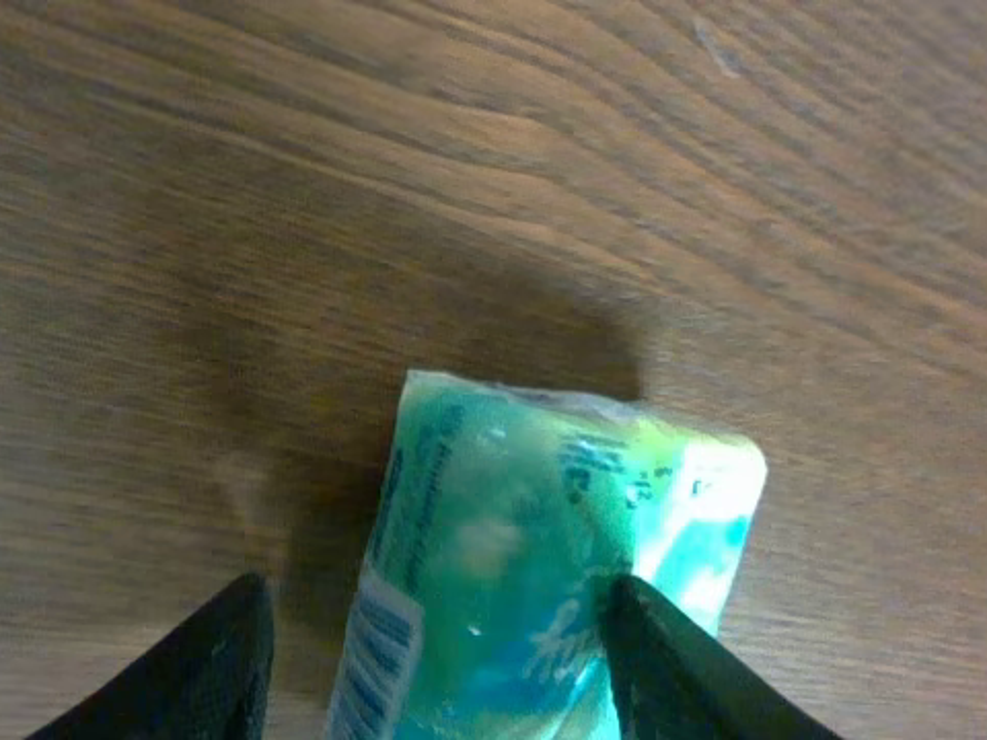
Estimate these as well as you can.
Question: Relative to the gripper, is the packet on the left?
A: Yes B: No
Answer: B

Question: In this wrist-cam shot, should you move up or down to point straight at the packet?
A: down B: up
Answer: B

